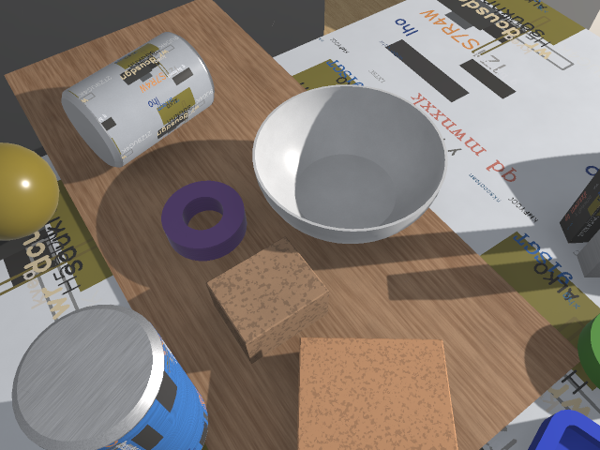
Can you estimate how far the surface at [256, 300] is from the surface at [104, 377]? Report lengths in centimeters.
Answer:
12
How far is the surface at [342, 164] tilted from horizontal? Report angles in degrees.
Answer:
0
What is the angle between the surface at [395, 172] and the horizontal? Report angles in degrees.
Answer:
42
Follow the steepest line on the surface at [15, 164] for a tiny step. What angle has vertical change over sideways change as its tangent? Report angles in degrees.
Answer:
37
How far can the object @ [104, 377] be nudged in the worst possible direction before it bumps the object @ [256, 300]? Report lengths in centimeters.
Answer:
4
